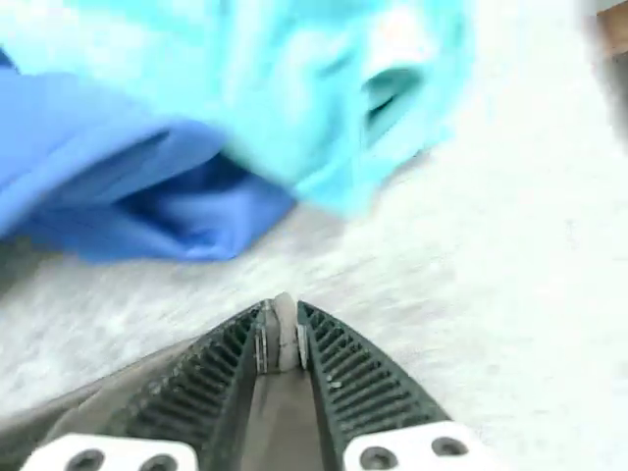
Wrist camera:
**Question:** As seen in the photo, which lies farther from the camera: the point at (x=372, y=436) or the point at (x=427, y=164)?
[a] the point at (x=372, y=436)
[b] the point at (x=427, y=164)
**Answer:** [b] the point at (x=427, y=164)

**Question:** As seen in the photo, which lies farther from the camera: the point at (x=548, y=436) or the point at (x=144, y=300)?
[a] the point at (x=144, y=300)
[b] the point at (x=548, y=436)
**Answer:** [b] the point at (x=548, y=436)

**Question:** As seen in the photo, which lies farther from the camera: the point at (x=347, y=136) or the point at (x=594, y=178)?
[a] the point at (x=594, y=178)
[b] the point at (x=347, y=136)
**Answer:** [a] the point at (x=594, y=178)

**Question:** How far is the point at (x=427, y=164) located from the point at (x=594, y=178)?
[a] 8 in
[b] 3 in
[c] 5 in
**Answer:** [c] 5 in

